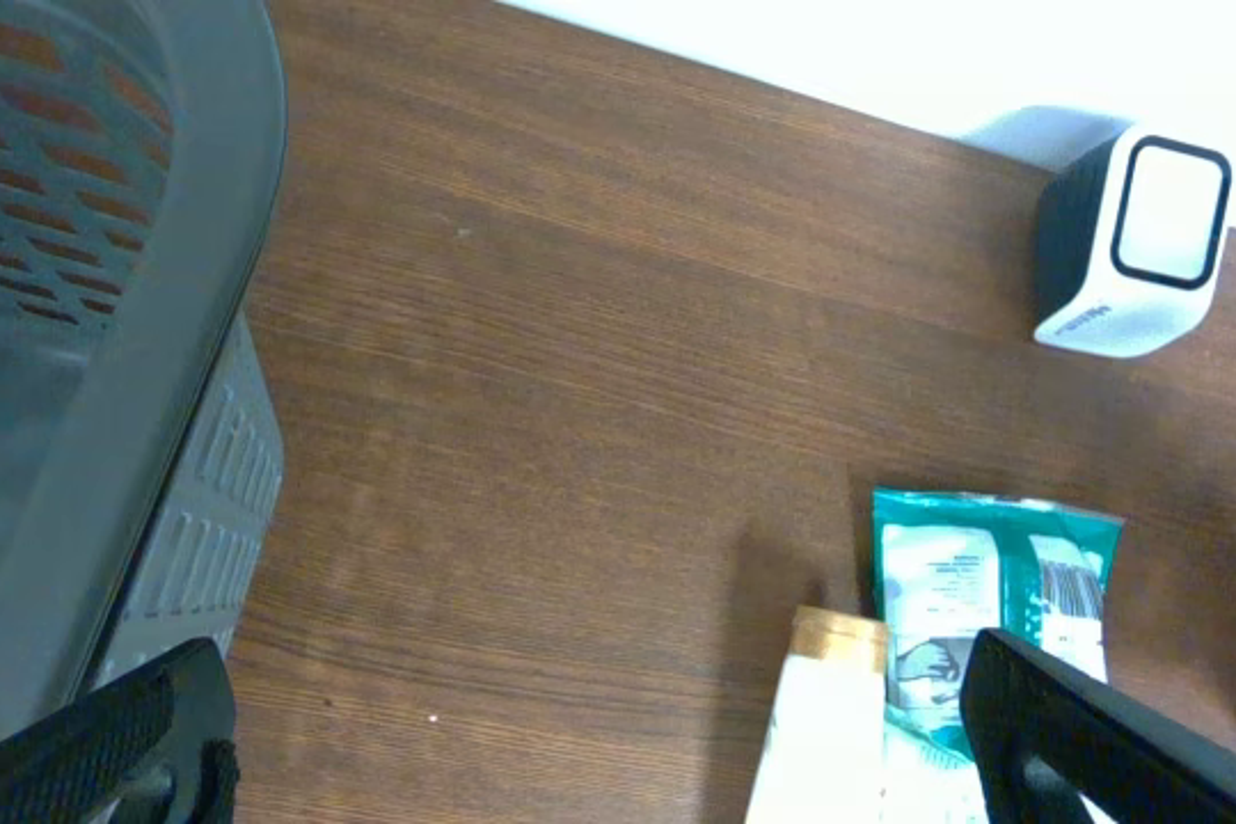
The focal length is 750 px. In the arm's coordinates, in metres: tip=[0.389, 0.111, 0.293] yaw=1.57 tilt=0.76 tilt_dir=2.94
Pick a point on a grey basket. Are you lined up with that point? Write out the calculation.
Grey basket: pixel (78, 115)
Going straight down, the gripper lands at: (489, 642)
Offset right in the image ≈ -0.129 m
Offset up in the image ≈ 0.141 m
Image right, in the arm's axes = (cos(yaw), sin(yaw)) = (cos(1.57), sin(1.57)) = (0.001, 1.000)
Image up, in the arm's axes = (-sin(yaw), cos(yaw)) = (-1.000, 0.001)
Move = offset right · image right + offset up · image up = -0.129 · (0.001, 1.000) + 0.141 · (-1.000, 0.001) = (-0.141, -0.129) m
Goal = tip + move = (0.389, 0.111) + (-0.141, -0.129) = (0.248, -0.018) m
Distance to move = √((-0.141)² + (-0.129)²) = 0.191 m
Lined up (within 0.02 m)? 0.191 ≥ 0.02, so no
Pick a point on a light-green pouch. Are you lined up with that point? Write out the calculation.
Light-green pouch: pixel (989, 561)
Going straight down, the gripper lands at: (489, 642)
Offset right in the image ≈ 0.273 m
Offset up in the image ≈ 0.044 m
Image right, in the arm's axes = (cos(yaw), sin(yaw)) = (cos(1.57), sin(1.57)) = (0.001, 1.000)
Image up, in the arm's axes = (-sin(yaw), cos(yaw)) = (-1.000, 0.001)
Move = offset right · image right + offset up · image up = 0.273 · (0.001, 1.000) + 0.044 · (-1.000, 0.001) = (-0.044, 0.273) m
Goal = tip + move = (0.389, 0.111) + (-0.044, 0.273) = (0.345, 0.384) m
Distance to move = √((-0.044)² + 0.273²) = 0.277 m
Lined up (within 0.02 m)? 0.277 ≥ 0.02, so no
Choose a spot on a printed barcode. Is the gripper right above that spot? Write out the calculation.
Printed barcode: pixel (1070, 582)
Going straight down, the gripper lands at: (489, 642)
Offset right in the image ≈ 0.312 m
Offset up in the image ≈ 0.033 m
Image right, in the arm's axes = (cos(yaw), sin(yaw)) = (cos(1.57), sin(1.57)) = (0.001, 1.000)
Image up, in the arm's axes = (-sin(yaw), cos(yaw)) = (-1.000, 0.001)
Move = offset right · image right + offset up · image up = 0.312 · (0.001, 1.000) + 0.033 · (-1.000, 0.001) = (-0.033, 0.312) m
Goal = tip + move = (0.389, 0.111) + (-0.033, 0.312) = (0.356, 0.423) m
Distance to move = √((-0.033)² + 0.312²) = 0.314 m
Lined up (within 0.02 m)? 0.314 ≥ 0.02, so no
